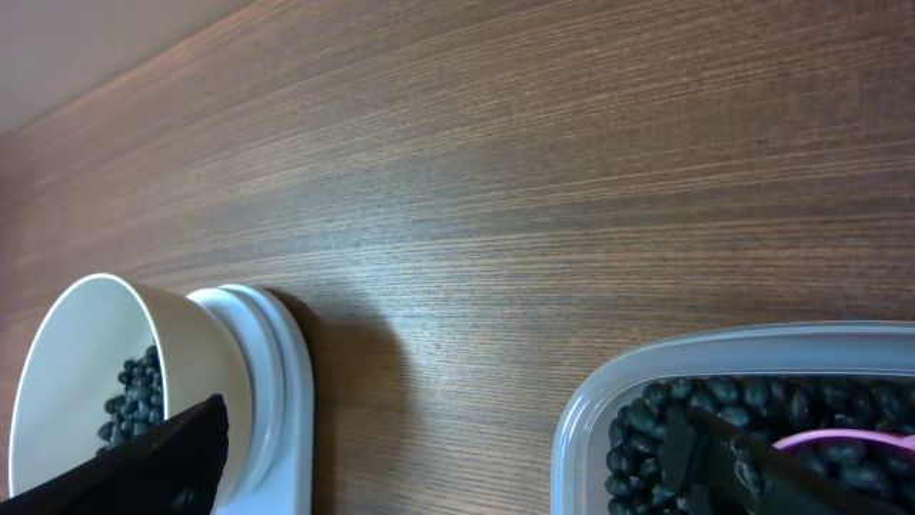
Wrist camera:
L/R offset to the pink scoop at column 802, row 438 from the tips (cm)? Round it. I'd say 11 centimetres right.
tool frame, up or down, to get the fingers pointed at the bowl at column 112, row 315 For pointing at the bowl at column 112, row 315, the required vertical shift in the gripper's frame is down.
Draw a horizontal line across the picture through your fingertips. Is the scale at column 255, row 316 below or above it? In the picture, the scale at column 255, row 316 is above the fingertips.
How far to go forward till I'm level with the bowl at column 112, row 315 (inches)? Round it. Roughly 7 inches ahead of the tips.
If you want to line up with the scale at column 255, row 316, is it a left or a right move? I'd say left.
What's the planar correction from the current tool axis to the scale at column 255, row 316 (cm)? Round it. The gripper should go 13 centimetres left and 8 centimetres down.
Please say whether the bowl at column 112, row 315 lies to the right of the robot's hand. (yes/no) No.
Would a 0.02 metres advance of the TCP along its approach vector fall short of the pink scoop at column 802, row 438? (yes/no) Yes.
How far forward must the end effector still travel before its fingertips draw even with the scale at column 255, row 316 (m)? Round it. I'd say 0.18 metres.
